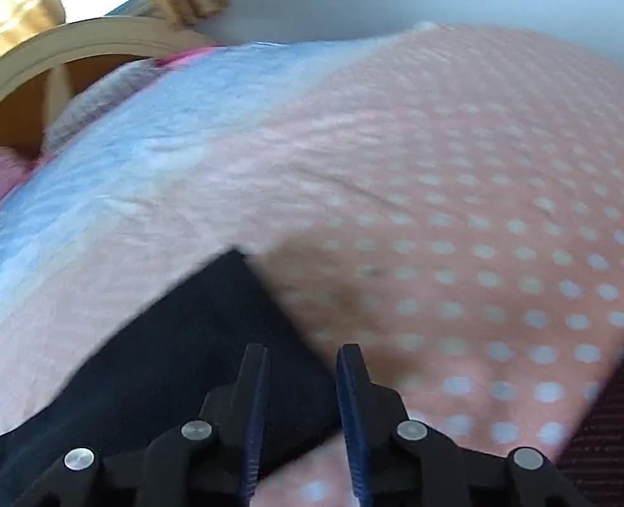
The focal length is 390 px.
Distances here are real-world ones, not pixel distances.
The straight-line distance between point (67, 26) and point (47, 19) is 137mm.
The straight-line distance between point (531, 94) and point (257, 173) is 250mm.
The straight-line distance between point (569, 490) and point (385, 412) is 46mm.
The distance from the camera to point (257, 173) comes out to 344mm.
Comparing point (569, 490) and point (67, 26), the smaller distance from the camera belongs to point (569, 490).
